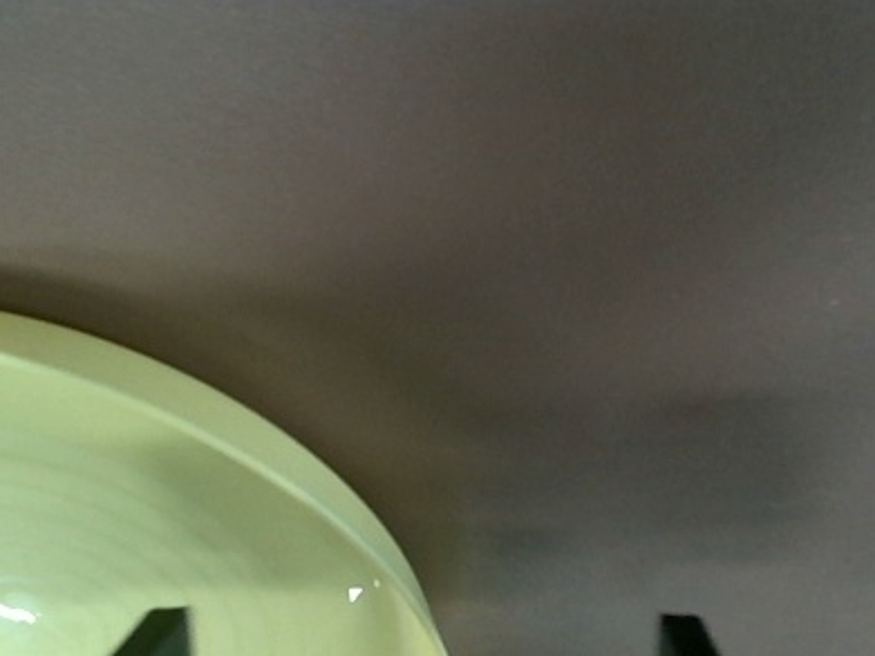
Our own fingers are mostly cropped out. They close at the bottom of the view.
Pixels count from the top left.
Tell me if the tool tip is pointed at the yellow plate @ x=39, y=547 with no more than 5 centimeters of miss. Nope
